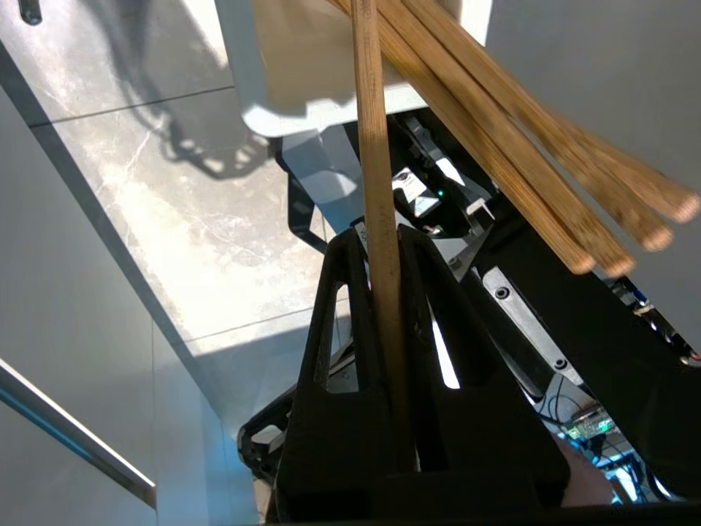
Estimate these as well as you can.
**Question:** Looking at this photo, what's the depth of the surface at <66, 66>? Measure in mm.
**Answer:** 656 millimetres

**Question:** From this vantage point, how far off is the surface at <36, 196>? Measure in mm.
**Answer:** 568 millimetres

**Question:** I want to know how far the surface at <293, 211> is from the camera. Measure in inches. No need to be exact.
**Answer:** 26 inches

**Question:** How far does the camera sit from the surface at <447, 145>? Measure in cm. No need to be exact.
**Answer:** 65 centimetres

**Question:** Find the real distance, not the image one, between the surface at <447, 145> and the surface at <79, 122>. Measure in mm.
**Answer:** 545 millimetres

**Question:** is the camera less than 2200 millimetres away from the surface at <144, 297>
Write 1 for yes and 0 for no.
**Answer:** 1

